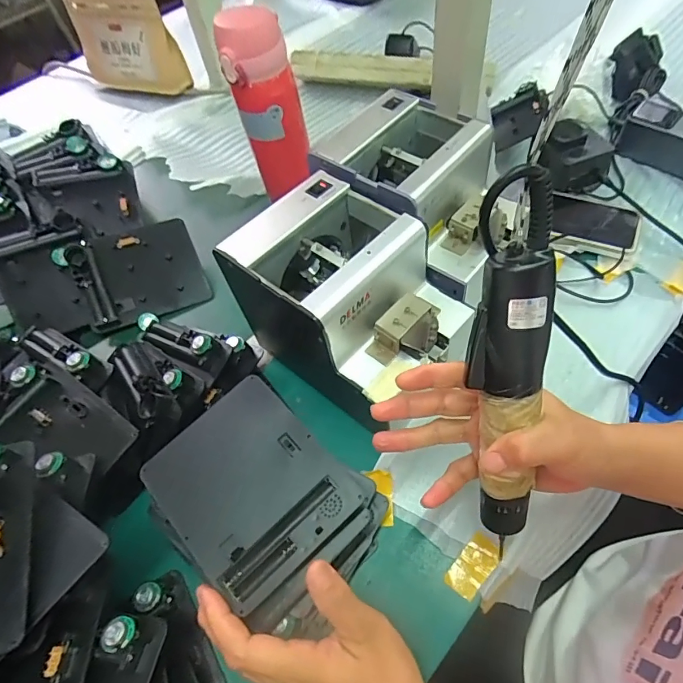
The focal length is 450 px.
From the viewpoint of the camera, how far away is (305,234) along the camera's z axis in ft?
1.298

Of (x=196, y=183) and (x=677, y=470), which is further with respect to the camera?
(x=196, y=183)

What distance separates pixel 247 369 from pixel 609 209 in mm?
467

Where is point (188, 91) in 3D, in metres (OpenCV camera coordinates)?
(-0.247, -0.407, 0.813)

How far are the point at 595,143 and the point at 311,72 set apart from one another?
0.473m

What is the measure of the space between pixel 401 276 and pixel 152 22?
2.071 ft

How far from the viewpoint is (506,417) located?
0.849ft

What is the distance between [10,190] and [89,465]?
17.13 inches

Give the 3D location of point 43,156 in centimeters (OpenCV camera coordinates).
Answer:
(-37.1, -22.7, 62.8)

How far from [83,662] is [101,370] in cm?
23.8

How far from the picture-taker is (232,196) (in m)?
0.647

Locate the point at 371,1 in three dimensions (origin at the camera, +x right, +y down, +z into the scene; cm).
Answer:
(6.6, -65.0, 93.3)

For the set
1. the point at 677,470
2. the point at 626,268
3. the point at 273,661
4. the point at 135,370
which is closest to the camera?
the point at 273,661

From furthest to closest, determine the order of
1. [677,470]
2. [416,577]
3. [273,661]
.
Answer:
1. [416,577]
2. [677,470]
3. [273,661]

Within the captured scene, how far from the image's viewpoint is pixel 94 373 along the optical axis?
424mm

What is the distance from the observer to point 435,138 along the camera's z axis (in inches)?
18.39

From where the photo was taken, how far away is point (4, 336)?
0.551m

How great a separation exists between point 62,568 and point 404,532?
242 mm

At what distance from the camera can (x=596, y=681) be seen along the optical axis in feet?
0.918

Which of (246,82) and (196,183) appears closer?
(246,82)

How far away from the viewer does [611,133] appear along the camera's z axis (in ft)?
2.016

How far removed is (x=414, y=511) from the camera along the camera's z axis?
365 mm

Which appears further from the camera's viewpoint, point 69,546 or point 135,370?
point 135,370
